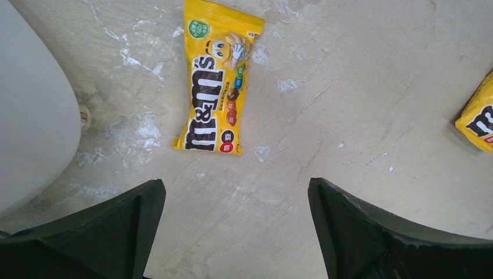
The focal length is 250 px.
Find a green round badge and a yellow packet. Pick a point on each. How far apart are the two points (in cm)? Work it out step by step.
Green round badge: pixel (199, 29), depth: about 19.5 cm
Yellow packet: pixel (219, 81), depth: about 20.2 cm
Gap across the image: about 4.2 cm
Depth gap = 20.2 - 19.5 = 0.7 cm
Straight-line distance = sqrt(gap across the image^2 + depth gap^2) = sqrt(4.2^2 + 0.7^2) = 4.3 cm
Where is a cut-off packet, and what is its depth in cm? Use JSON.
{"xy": [478, 119], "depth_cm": 25.9}
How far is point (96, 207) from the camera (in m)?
0.10
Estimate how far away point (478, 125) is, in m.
0.26
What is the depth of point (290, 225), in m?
0.28
